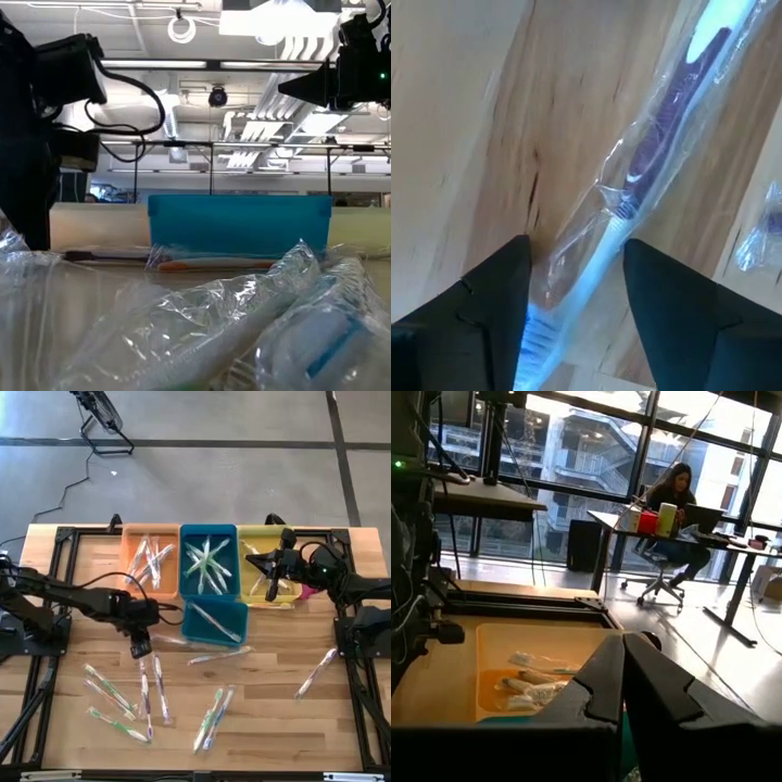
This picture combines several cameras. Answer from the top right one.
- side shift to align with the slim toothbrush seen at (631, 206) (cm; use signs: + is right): 1.4
